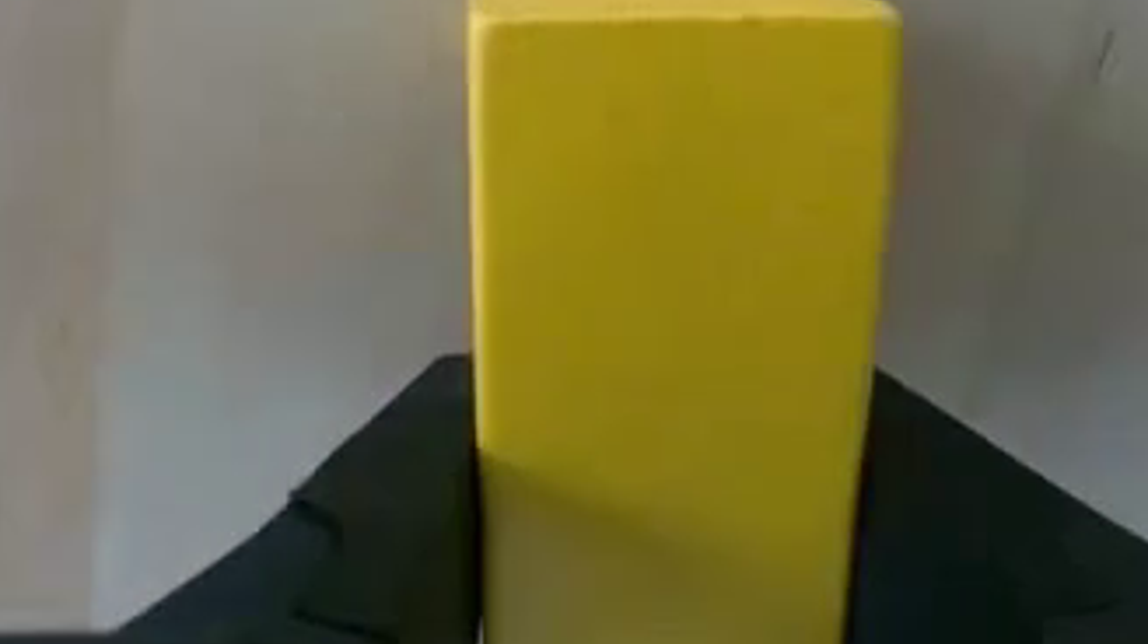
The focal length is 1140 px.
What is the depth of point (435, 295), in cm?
11.6
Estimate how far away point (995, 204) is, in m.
0.12
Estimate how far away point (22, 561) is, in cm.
12.3
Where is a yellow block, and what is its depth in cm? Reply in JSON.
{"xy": [684, 89], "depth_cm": 7.5}
